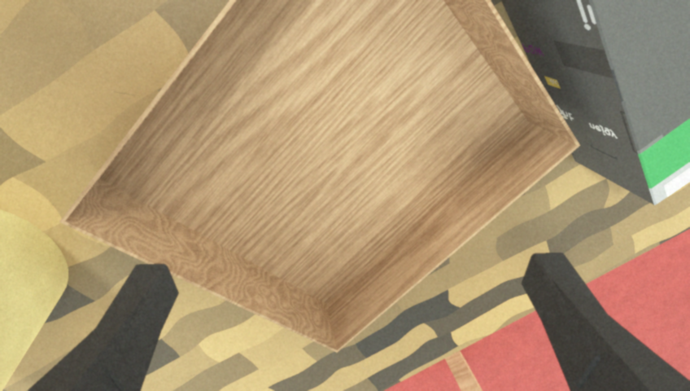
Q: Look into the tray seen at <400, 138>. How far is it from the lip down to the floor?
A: Approximately 4 centimetres
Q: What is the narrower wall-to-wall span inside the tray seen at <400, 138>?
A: Approximately 16 centimetres
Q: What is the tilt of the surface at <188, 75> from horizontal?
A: Approximately 0 degrees
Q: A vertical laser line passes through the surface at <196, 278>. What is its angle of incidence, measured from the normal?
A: Approximately 89 degrees
